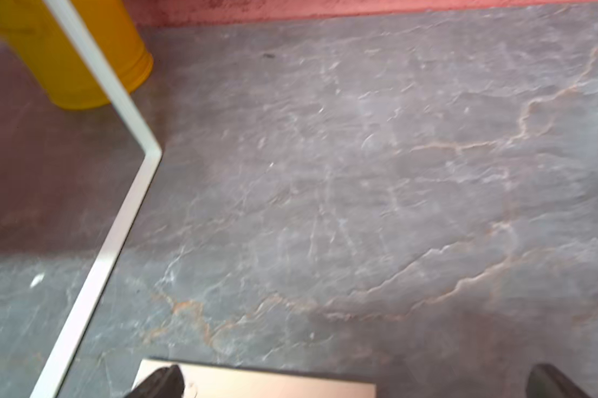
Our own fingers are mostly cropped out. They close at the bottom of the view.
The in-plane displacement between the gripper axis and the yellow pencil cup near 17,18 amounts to 23.3cm left and 7.0cm up.
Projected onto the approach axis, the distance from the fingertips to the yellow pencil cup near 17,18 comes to 20.9cm.
